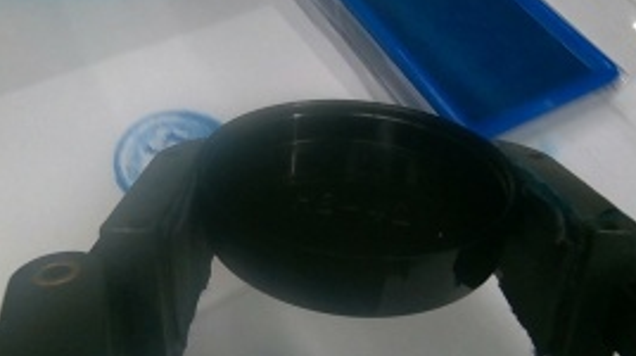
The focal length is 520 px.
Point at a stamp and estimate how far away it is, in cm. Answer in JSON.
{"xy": [164, 129], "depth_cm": 18.2}
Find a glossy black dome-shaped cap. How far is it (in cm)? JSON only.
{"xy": [357, 195], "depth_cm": 9.3}
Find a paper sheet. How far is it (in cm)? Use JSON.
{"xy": [10, 157], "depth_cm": 16.8}
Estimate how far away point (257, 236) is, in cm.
7.6
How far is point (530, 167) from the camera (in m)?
0.088
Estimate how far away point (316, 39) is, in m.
0.217
